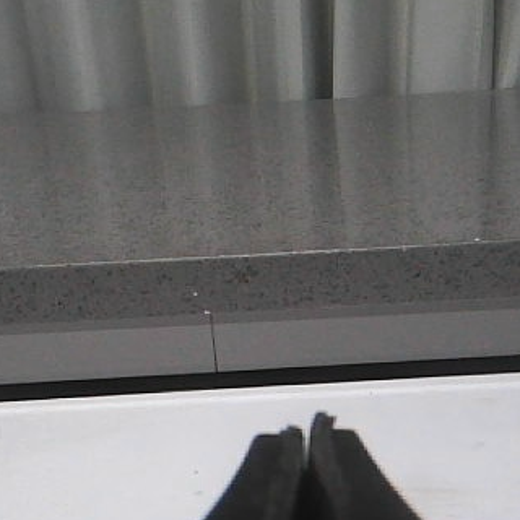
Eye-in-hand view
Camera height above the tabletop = 264 millimetres.
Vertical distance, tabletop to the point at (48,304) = 69 millimetres.
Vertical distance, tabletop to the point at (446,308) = 48 millimetres.
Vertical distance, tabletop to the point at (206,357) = 19 millimetres.
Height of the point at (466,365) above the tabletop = 0 millimetres.
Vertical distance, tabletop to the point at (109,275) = 87 millimetres.
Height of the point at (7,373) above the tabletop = 17 millimetres.
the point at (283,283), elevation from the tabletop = 75 millimetres.
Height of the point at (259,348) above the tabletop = 24 millimetres.
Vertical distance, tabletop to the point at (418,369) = 0 millimetres.
